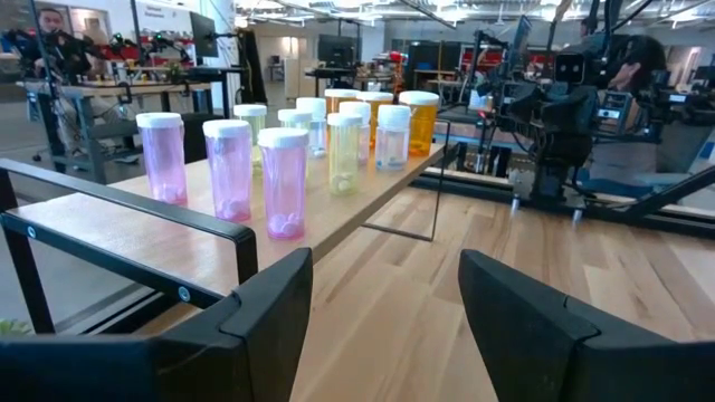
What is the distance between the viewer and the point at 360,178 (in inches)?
12.97

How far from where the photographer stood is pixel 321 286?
41.9 centimetres

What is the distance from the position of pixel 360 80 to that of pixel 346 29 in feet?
2.08

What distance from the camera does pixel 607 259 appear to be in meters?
0.51

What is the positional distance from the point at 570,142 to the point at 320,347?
0.55m

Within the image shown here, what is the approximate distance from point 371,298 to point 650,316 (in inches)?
12.12

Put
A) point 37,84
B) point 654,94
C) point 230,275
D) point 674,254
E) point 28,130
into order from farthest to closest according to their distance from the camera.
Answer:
point 28,130, point 37,84, point 674,254, point 654,94, point 230,275

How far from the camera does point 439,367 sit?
314mm

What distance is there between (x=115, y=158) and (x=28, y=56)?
101.9 cm

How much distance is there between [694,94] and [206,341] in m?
0.63

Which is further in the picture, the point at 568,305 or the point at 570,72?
the point at 570,72

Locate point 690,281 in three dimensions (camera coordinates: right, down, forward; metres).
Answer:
(0.430, 0.102, 0.465)

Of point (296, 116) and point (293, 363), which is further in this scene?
point (296, 116)

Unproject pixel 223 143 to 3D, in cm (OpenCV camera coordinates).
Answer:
(-8.0, -3.6, 21.2)

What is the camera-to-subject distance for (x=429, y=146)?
1.422 ft

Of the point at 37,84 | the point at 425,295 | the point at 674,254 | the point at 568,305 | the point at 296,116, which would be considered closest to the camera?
the point at 568,305

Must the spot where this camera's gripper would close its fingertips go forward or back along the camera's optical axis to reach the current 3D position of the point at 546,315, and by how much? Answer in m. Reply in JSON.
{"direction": "back", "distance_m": 0.043}

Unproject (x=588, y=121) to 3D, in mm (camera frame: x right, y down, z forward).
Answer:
(334, -121, 525)

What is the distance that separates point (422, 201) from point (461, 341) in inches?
14.95

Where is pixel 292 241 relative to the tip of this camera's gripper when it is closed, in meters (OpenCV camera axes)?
(-0.049, 0.003, 0.098)

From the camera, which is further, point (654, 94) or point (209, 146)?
point (654, 94)

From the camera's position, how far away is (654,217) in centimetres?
62.6

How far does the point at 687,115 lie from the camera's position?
0.45 m

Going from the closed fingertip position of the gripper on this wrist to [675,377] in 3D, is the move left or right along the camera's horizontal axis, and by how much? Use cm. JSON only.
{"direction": "right", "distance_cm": 2.8}

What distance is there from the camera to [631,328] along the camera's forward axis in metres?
0.06

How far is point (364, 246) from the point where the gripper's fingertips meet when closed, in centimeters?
41.0

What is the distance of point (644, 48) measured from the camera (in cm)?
48.0
